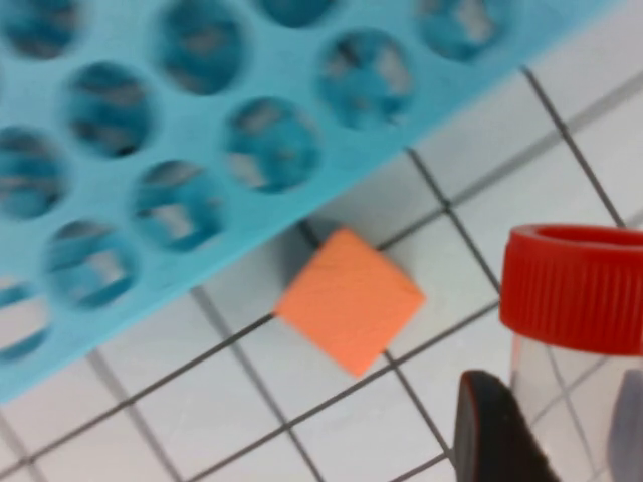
**Please tell me the depth of the rack at x=191, y=127 as seen from the camera.**
6.8 inches

**how about the ribbed red cap at x=573, y=292, is it farther than 2 inches from the camera**
Yes

**distance from camera to the orange cube at x=351, y=300?**
7.5 inches

**Tell me the distance from the camera to the point at x=248, y=220.**
6.9 inches

